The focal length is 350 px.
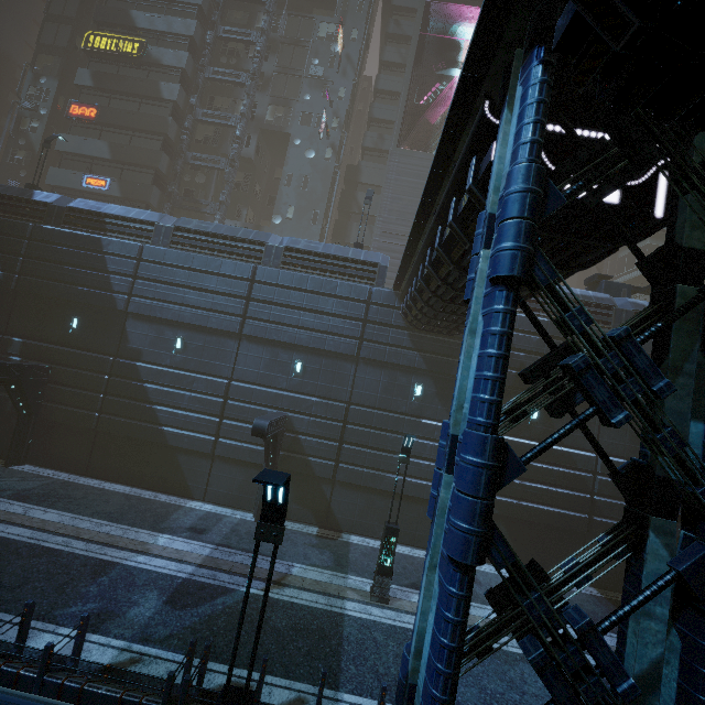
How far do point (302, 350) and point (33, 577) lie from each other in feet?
39.0

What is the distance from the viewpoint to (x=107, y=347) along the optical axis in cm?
1788

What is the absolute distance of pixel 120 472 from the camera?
17.3 m

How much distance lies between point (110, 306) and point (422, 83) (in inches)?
1850

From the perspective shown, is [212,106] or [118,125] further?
[212,106]

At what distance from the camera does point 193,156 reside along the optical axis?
99.6 ft

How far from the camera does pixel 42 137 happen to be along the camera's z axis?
102 feet

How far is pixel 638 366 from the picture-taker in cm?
377

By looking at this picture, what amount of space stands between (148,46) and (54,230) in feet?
74.9

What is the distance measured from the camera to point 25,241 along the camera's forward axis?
18.3 metres

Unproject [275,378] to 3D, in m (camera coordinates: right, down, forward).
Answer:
(-3.80, 1.29, 17.52)

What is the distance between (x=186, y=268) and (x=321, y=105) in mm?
23865

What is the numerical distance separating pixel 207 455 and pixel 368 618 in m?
10.4

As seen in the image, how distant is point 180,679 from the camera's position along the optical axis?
25.0 ft

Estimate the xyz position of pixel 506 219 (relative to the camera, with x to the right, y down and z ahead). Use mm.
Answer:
(1723, -1489, 3953)

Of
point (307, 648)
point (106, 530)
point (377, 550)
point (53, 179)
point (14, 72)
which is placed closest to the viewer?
point (307, 648)

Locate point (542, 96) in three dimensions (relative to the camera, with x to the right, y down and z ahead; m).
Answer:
(2.19, -2.95, 4.06)

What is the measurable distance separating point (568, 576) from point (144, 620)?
10.1 meters

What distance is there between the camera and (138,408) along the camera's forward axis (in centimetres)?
1733

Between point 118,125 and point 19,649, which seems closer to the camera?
point 19,649

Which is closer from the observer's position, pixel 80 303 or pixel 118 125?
pixel 80 303

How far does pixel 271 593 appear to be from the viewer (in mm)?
11141

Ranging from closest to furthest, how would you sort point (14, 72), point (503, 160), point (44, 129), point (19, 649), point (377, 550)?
1. point (503, 160)
2. point (19, 649)
3. point (377, 550)
4. point (44, 129)
5. point (14, 72)
